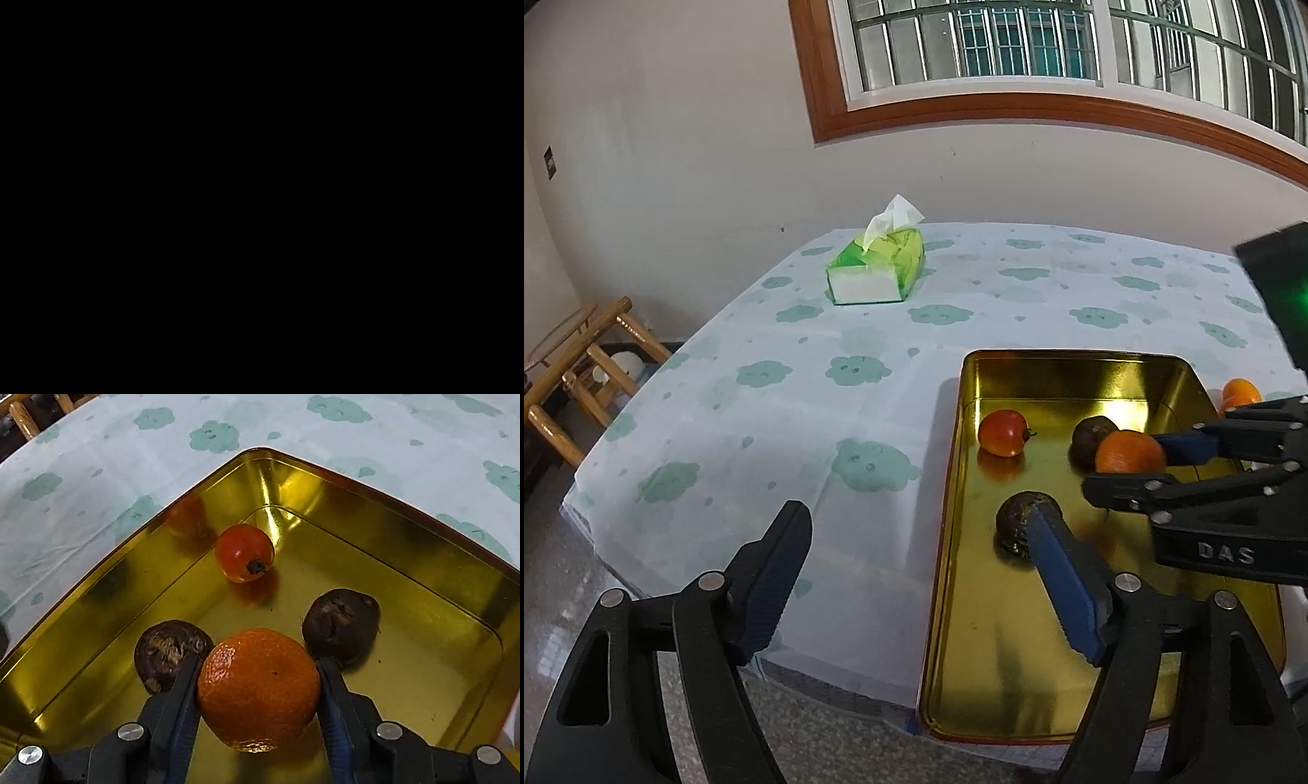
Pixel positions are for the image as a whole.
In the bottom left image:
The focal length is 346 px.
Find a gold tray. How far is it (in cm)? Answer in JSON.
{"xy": [457, 545], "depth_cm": 13.3}
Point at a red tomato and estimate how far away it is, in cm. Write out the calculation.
Pixel: (245, 554)
Edges: (227, 528), (262, 577)
Size in the image = √((262 − 227)² + (577 − 528)²) = 60 px
True size ≈ 3.2 cm
Depth = focal length × true size ÷ size in the image = 346 × 3.2 ÷ 60 = 18.5 cm
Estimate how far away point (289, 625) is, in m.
0.17
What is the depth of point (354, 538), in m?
0.18
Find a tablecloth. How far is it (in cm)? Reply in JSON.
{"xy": [457, 422], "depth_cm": 26.0}
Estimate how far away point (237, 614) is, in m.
0.18
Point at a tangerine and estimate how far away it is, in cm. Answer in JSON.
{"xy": [259, 689], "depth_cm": 9.3}
